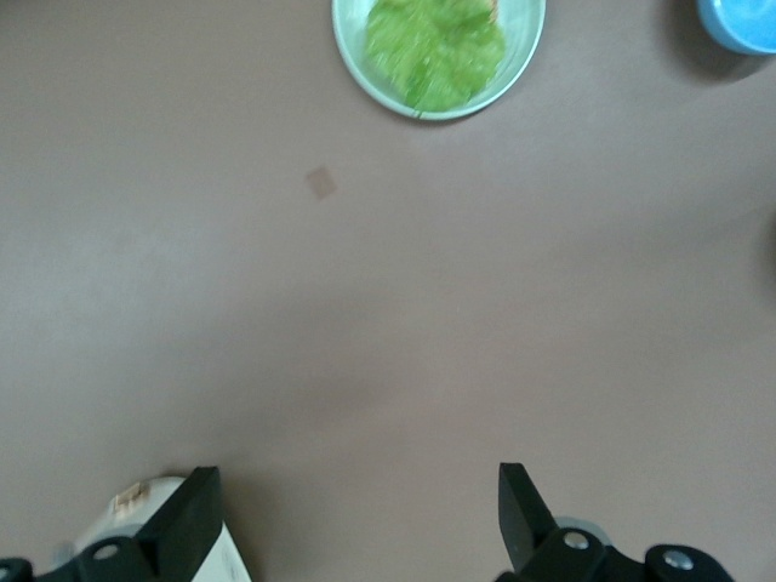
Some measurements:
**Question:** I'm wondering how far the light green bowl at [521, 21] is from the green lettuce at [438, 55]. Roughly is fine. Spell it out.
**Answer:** Nine centimetres

